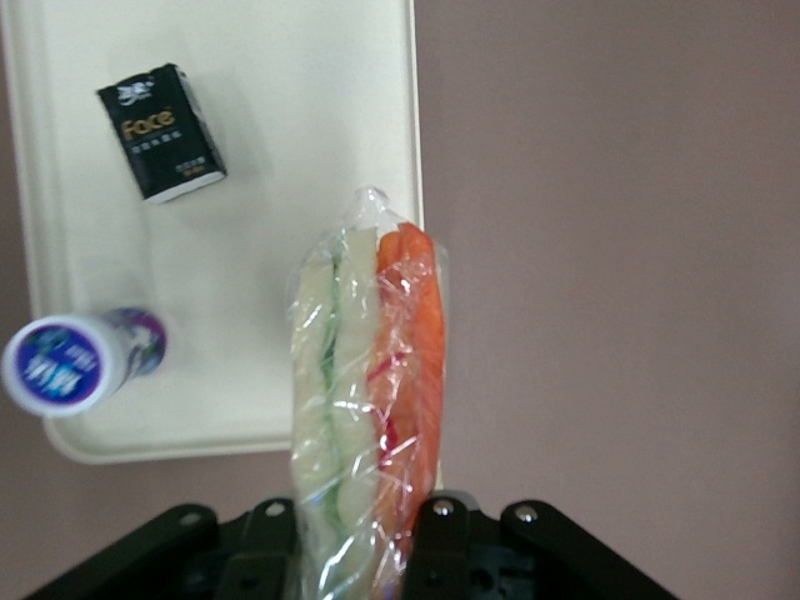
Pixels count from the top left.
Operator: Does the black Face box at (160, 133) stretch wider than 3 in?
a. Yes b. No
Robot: b
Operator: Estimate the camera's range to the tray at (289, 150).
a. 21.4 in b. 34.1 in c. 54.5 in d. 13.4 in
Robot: d
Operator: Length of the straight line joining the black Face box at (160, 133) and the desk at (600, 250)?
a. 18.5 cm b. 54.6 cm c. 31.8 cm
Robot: c
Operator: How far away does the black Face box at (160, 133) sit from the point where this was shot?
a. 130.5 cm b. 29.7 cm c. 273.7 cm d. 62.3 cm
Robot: b
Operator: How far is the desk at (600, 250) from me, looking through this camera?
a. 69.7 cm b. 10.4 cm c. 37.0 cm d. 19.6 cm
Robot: c
